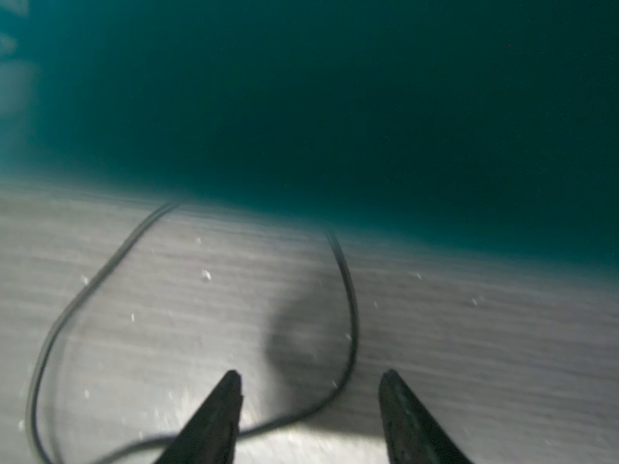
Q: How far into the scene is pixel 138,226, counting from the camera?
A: The z-distance from the camera to pixel 138,226 is 12.1 cm.
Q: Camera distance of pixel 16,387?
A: Judging by eye, pixel 16,387 is 12.3 cm from the camera.
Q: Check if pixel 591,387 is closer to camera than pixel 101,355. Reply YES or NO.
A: YES.
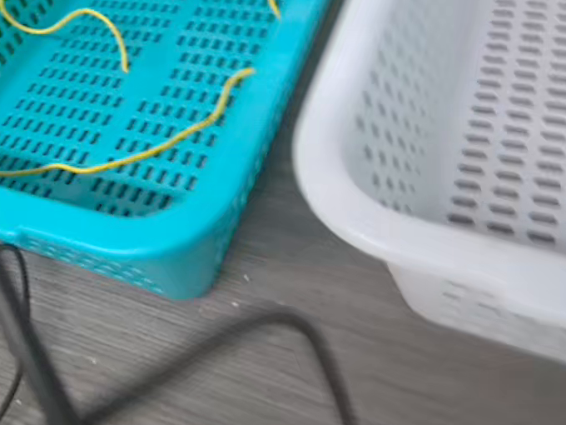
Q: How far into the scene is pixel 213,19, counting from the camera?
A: The z-distance from the camera to pixel 213,19 is 37.3 cm.
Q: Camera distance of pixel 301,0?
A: Judging by eye, pixel 301,0 is 21.8 cm from the camera.
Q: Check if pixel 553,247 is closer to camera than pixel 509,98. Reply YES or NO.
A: YES.
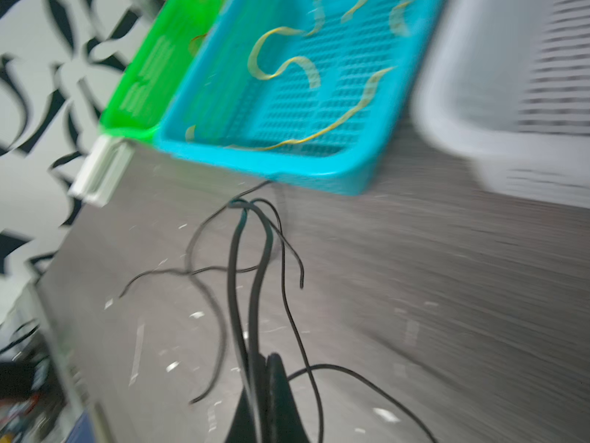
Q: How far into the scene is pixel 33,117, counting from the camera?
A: The z-distance from the camera to pixel 33,117 is 49.8 cm.
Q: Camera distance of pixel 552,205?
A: Judging by eye, pixel 552,205 is 19.1 cm from the camera.
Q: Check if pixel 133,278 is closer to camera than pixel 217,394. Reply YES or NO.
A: NO.
